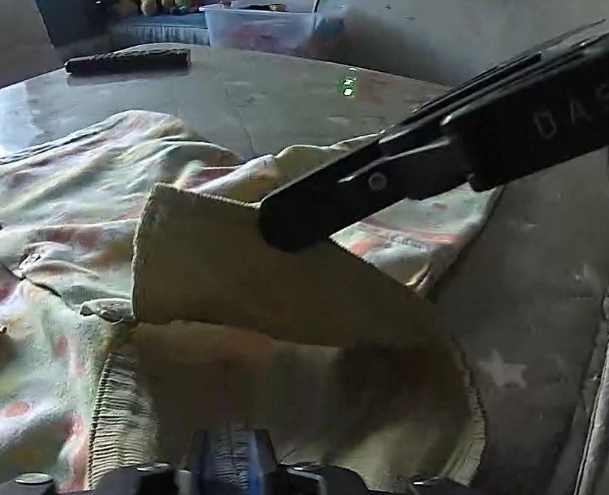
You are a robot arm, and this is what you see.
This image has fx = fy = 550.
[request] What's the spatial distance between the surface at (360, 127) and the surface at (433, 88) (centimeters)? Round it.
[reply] Around 20 cm
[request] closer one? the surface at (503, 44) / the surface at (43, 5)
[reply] The surface at (503, 44)
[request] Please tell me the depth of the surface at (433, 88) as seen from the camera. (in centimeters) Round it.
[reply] Around 61 cm
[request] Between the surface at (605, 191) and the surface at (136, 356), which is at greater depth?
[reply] The surface at (605, 191)
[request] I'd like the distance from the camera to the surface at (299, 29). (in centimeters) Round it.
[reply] Around 160 cm
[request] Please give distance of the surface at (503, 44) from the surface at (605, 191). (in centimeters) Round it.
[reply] Around 135 cm
